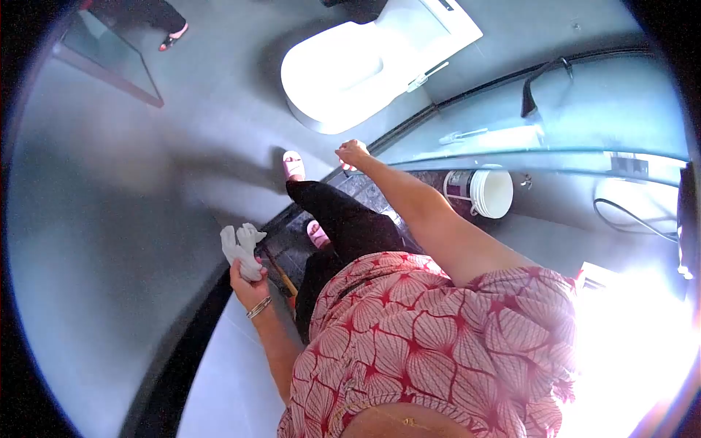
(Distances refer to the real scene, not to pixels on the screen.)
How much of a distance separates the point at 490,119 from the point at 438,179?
0.551 meters

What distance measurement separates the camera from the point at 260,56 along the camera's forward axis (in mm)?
908

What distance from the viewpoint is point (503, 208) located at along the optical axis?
3.408 feet

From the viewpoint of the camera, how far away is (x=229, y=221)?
1.025m

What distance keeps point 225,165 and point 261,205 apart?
0.290 m

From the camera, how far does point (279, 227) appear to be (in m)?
1.185

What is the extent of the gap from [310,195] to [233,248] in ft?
1.220

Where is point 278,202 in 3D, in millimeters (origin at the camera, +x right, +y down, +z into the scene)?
(-386, -88, 1153)

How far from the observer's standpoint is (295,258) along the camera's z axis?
1152 millimetres

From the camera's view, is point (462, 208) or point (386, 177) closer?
point (386, 177)

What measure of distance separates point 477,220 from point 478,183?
289mm

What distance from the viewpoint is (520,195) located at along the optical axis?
0.989m

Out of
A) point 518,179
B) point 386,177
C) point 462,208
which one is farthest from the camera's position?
point 462,208

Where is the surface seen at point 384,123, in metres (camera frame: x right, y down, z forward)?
(0.190, -0.563, 1.232)

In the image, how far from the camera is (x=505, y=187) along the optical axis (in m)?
1.026

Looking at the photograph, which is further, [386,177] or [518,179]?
[518,179]

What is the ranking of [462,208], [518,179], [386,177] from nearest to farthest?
[386,177] → [518,179] → [462,208]

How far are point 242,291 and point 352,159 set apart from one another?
35.6cm

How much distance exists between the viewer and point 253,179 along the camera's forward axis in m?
1.074

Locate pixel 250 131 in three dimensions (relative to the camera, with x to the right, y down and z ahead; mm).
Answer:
(-523, -451, 1017)

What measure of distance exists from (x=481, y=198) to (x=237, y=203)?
1.258 meters

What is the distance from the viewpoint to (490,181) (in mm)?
995

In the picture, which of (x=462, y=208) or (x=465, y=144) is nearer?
(x=465, y=144)
